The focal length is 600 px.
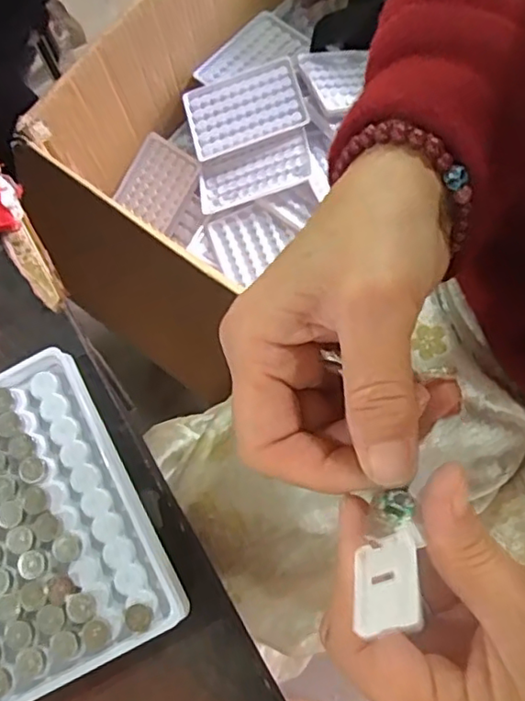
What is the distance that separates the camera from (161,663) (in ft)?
0.793

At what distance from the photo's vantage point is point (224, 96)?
717 mm

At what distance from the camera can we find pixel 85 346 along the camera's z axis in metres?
0.284

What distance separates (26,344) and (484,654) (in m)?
0.234

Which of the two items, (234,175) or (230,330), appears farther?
(234,175)

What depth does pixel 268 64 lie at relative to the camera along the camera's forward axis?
73.4 centimetres

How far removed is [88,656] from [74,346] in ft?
0.452

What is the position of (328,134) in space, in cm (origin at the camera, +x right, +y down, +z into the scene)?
(7.2, -23.5, 68.5)

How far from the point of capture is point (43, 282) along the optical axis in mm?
298

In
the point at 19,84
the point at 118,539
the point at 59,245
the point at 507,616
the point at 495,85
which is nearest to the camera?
the point at 507,616

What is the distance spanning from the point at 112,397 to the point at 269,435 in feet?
0.372

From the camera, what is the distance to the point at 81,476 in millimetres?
251

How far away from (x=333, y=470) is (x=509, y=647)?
0.236 ft

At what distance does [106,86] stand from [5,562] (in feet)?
1.770

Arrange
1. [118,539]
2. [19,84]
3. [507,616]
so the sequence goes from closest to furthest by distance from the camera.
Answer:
[507,616] < [118,539] < [19,84]

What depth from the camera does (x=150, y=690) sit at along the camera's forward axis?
0.786 feet

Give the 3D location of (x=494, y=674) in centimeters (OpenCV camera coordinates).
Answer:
(6.8, 9.5, 16.8)

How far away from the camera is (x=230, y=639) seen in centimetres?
24.4

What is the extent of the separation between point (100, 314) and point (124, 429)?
17.38 inches

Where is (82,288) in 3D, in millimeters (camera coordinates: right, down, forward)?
(-201, -68, 672)

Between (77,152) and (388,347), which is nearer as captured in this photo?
(388,347)

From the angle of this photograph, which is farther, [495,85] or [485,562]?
[495,85]

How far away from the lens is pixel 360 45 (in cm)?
71.6
